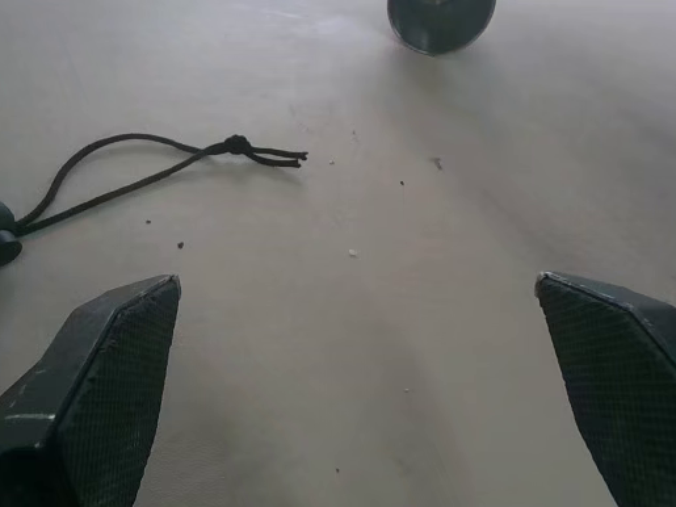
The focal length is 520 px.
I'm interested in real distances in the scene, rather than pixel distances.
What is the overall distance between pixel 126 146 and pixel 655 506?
17.4 centimetres

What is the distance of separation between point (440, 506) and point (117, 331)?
9.5 cm

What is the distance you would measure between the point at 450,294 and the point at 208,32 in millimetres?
169

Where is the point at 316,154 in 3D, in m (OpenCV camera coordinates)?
(-0.009, -0.040, 0.209)

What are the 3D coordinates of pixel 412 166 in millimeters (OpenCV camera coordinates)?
(32, -37, 225)

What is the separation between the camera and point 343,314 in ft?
0.525

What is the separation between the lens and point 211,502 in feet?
0.364

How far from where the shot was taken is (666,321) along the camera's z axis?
7.4 centimetres

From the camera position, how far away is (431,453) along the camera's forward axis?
0.137 meters

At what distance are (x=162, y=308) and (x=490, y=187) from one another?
0.575ft

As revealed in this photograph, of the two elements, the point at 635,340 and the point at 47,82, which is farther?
the point at 47,82

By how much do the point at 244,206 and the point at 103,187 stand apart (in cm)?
4.6

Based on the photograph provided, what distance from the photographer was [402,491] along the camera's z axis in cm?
12.9

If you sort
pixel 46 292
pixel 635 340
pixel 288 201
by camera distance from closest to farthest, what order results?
pixel 635 340 → pixel 46 292 → pixel 288 201

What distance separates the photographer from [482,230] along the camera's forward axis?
210 mm

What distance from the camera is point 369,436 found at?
136 mm

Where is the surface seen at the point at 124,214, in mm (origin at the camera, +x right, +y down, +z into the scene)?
(-67, -12, 160)

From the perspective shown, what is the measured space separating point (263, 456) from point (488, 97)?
0.779ft

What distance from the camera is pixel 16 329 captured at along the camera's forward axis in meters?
0.125

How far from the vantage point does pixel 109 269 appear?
0.476 feet

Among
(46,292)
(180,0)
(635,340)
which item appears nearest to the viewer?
(635,340)

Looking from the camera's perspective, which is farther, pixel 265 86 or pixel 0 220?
pixel 265 86

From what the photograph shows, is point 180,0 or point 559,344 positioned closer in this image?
point 559,344
